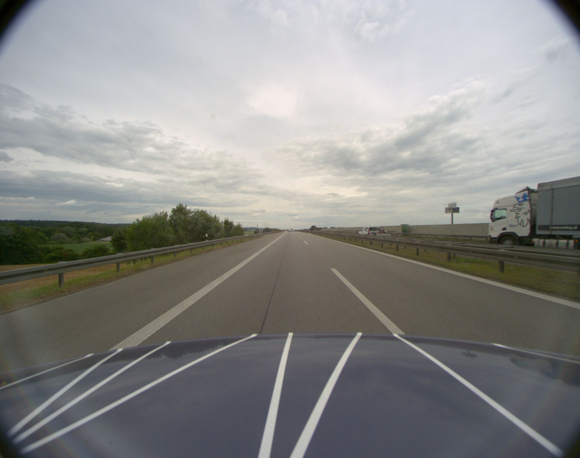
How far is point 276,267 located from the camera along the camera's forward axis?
8.74m

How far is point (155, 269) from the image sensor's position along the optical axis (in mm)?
8969

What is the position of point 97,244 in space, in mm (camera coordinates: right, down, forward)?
(-62807, 4230, 65951)

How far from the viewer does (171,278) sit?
7.33m

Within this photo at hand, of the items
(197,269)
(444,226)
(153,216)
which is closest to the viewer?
(197,269)

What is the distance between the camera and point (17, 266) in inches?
2204

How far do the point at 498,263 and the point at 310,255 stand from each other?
315 inches

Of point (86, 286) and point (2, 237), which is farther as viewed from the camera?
point (2, 237)

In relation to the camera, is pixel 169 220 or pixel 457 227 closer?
pixel 169 220

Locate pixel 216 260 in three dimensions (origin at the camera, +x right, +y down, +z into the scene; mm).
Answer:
(-4097, 1616, 11186)

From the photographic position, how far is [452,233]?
97.1ft

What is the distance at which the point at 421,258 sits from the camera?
990 cm

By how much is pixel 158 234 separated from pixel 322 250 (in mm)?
15856

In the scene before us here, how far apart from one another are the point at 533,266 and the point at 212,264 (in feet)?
36.0

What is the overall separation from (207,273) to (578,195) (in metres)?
18.2

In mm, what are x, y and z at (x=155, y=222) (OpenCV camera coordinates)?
(-13842, -873, 20793)

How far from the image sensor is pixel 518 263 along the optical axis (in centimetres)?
528

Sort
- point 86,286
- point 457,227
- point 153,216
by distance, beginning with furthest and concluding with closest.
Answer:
point 457,227
point 153,216
point 86,286

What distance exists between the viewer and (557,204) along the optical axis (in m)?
10.6

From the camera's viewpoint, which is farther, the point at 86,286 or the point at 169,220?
the point at 169,220

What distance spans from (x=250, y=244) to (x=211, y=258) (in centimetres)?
1028

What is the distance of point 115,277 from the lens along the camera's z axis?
7102 mm

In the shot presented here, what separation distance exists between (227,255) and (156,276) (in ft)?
19.4
